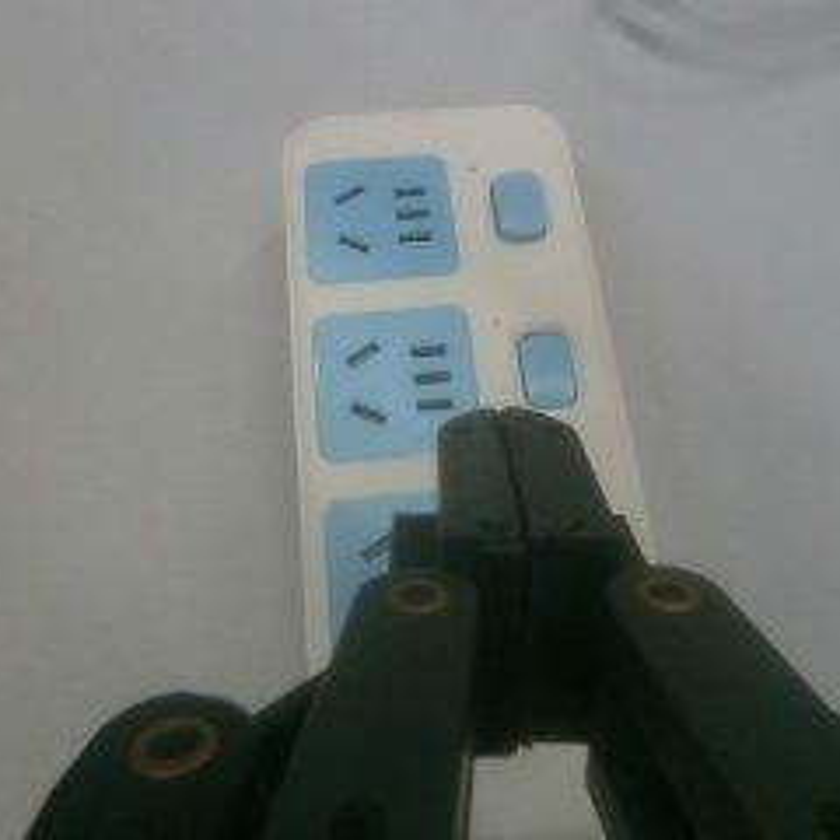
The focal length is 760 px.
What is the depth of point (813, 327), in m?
0.209
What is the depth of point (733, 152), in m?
0.228
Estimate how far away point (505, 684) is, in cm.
8.1
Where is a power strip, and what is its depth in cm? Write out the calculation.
Location: (446, 306)
Edge pixels: (295, 393), (617, 374)
Size in the image = √((617 - 295)² + (393 - 374)²) = 323 px
Physical size ≈ 7.0 cm
Distance from the camera = focal length · physical size / size in the image = 760 · 7.0 / 323 = 16.5 cm
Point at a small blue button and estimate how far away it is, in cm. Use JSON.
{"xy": [519, 201], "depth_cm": 18.1}
